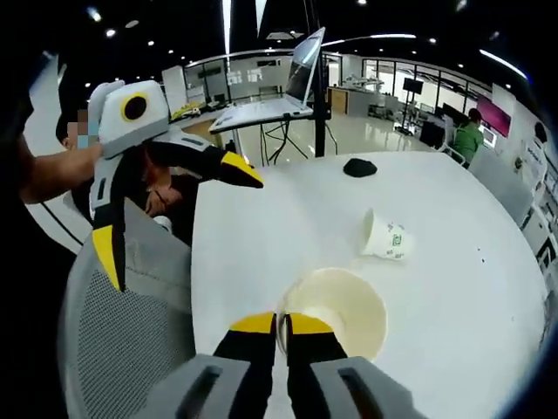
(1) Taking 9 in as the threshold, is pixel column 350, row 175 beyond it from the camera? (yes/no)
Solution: yes
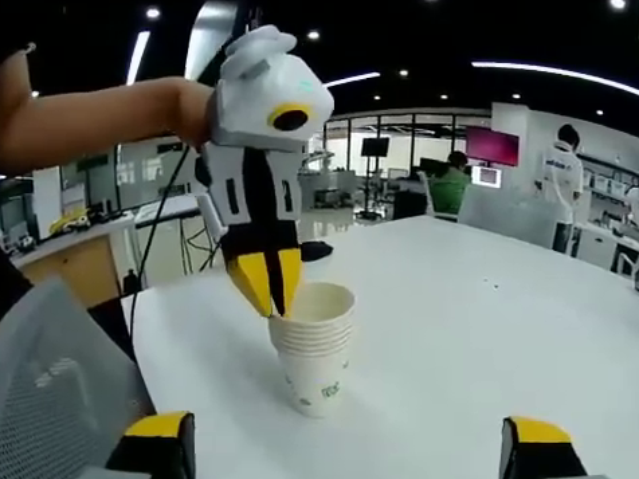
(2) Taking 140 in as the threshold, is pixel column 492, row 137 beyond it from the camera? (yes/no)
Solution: no
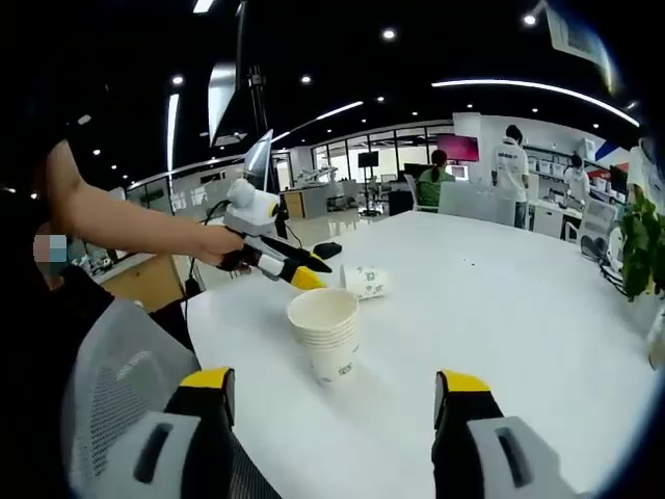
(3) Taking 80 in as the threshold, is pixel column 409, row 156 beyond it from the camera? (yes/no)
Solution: yes
